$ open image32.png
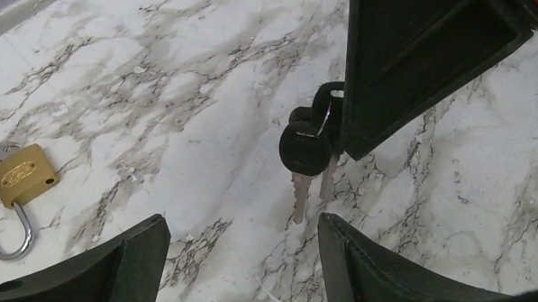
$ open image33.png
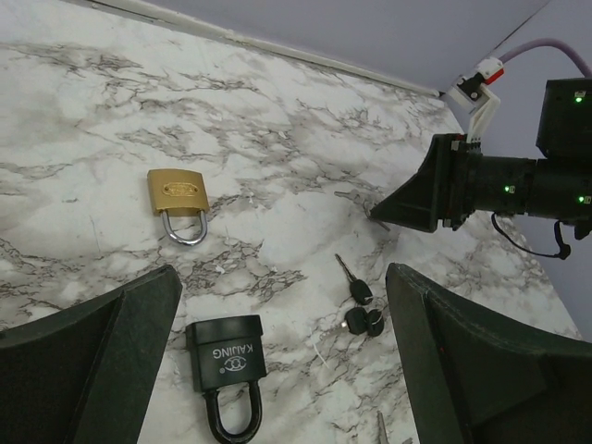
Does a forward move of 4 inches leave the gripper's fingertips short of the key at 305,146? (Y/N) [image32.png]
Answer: N.
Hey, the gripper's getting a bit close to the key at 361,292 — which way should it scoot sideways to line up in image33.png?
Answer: right
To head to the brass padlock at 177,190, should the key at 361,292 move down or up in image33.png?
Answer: up
